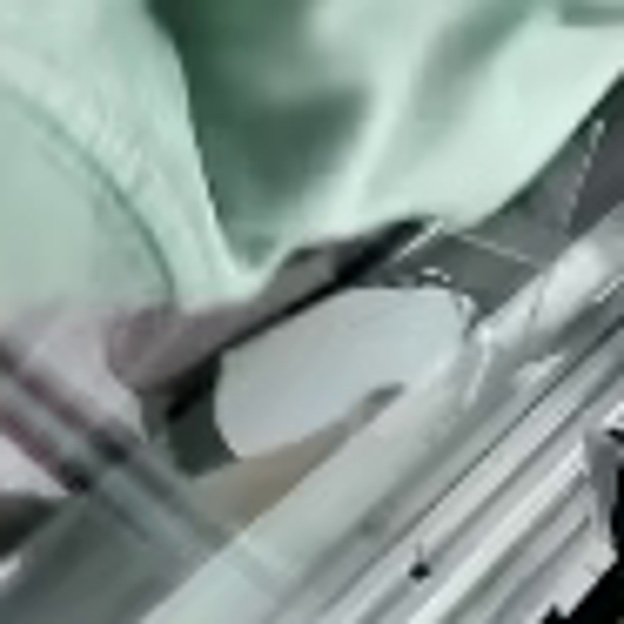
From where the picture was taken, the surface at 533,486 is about 19.5 inches away.
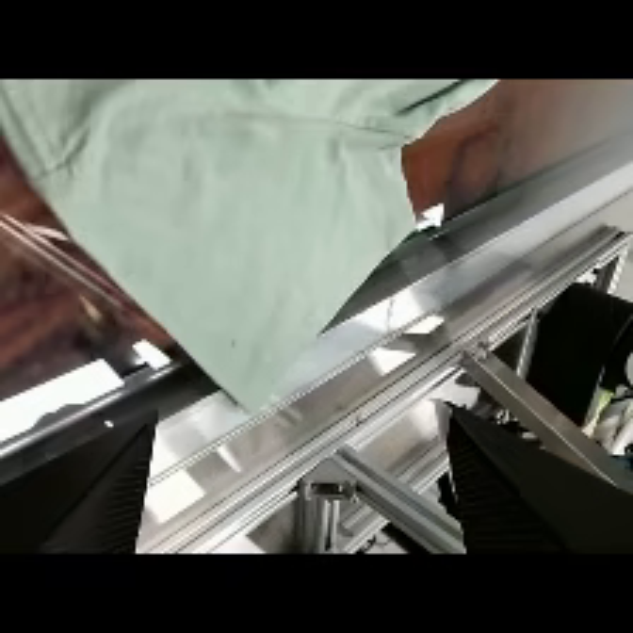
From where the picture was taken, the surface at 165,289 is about 13.2 inches away.
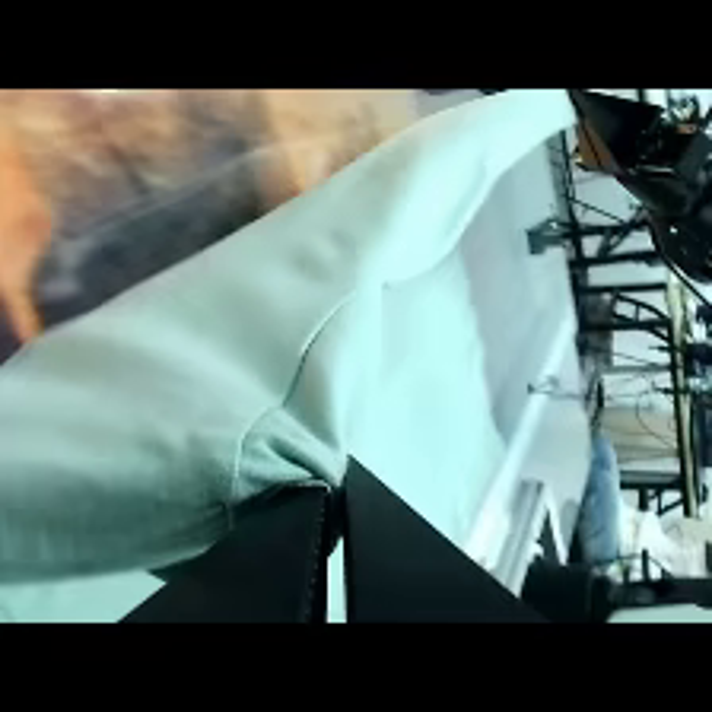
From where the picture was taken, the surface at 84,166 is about 12.9 inches away.
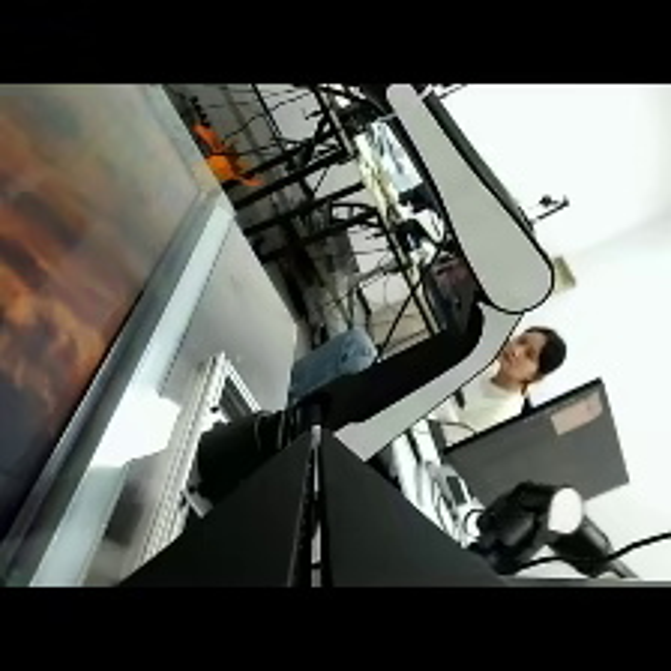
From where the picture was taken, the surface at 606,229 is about 182.4 inches away.
